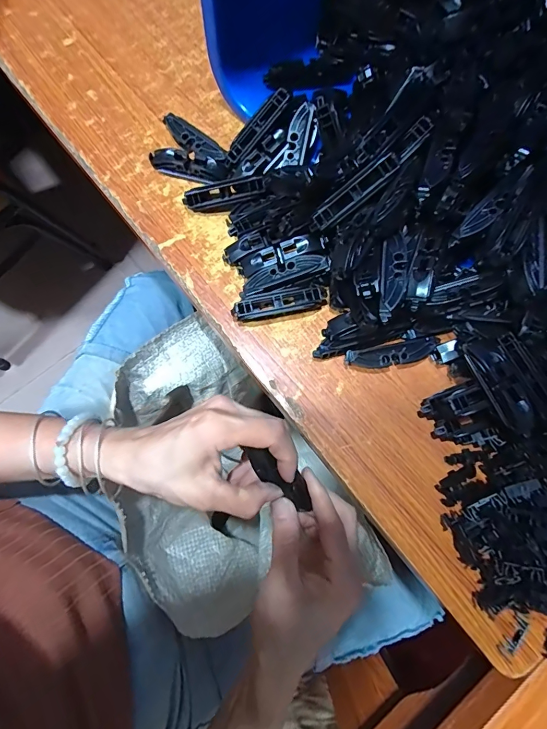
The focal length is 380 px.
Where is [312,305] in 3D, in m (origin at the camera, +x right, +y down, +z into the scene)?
(0.035, -0.053, 0.337)

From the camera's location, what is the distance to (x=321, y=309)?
0.342m

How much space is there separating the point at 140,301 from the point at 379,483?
401 mm

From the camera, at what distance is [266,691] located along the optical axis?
0.232 metres

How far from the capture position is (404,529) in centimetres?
30.4

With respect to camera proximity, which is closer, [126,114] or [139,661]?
[139,661]

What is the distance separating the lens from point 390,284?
0.919 feet

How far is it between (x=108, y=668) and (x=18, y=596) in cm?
8.7

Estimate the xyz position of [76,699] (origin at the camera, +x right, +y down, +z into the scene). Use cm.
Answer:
(-13.6, 23.2, 26.0)

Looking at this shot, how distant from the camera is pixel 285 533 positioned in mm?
246

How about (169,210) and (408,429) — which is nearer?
(408,429)

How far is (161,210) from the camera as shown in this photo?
36.0cm

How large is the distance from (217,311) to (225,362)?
12.8 cm

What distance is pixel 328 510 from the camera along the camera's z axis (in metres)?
0.256

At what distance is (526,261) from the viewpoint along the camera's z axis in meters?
0.266

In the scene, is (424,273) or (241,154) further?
(241,154)

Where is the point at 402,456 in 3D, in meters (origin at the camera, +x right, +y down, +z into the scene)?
(0.108, 0.078, 0.317)

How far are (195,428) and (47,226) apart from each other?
0.709 metres

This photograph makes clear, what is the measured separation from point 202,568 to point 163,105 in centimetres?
47.7

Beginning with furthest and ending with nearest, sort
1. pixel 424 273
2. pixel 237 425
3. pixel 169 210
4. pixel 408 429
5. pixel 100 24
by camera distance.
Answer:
pixel 100 24 → pixel 169 210 → pixel 408 429 → pixel 424 273 → pixel 237 425

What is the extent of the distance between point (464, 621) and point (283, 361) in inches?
9.68

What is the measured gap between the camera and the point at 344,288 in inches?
12.51

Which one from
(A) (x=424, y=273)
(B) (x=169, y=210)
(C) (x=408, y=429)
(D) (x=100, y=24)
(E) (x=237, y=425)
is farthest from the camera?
(D) (x=100, y=24)
